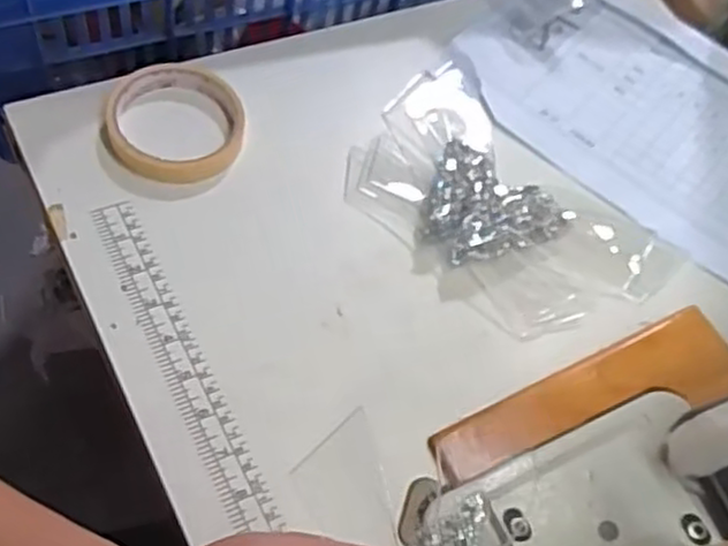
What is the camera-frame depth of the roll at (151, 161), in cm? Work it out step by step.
Edge pixels: (100, 126), (246, 126)
True span across the line of sight ≈ 9.7 cm
Span in pixels = 246 - 100 = 146 px
Focal length ≈ 800 px
Distance = focal length * true span / span in pixels = 800 * 9.7 / 146 = 53.2 cm
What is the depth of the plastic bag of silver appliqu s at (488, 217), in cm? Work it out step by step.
Edge pixels: (405, 87), (644, 302)
True span across the line of sight ≈ 21.2 cm
Span in pixels = sqrt((644 - 405)^2 + (302 - 87)^2) = 321 px
Distance = focal length * true span / span in pixels = 800 * 21.2 / 321 = 52.8 cm
